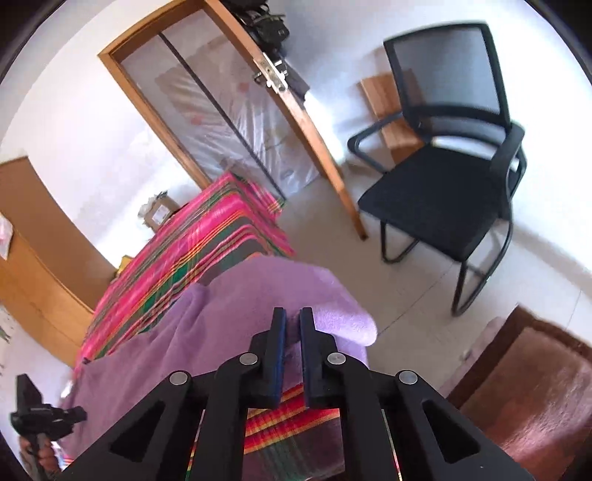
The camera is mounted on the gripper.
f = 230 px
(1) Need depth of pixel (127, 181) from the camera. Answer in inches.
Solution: 47.0 in
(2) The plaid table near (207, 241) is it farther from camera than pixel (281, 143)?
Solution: No
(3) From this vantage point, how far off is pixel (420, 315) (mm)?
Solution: 750 mm
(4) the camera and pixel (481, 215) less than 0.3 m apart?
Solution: No
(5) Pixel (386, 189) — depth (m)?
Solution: 0.701 m
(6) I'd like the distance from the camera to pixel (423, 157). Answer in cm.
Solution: 70.7 cm
